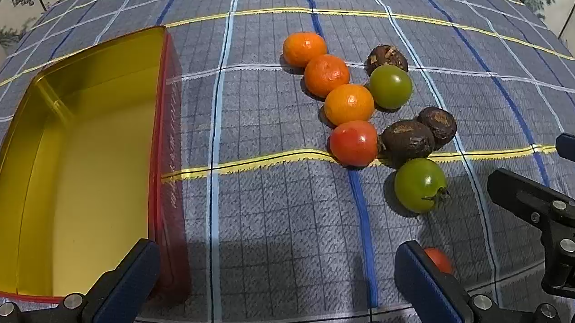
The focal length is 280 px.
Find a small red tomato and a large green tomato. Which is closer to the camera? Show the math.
Small red tomato: at (352, 142), depth ≈ 17.7 cm
Large green tomato: at (390, 85), depth ≈ 20.0 cm
Depths: 17.7 < 20.0
Closer to the camera: small red tomato
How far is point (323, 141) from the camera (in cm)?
19.9
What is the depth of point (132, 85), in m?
0.253
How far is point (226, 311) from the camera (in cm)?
14.6
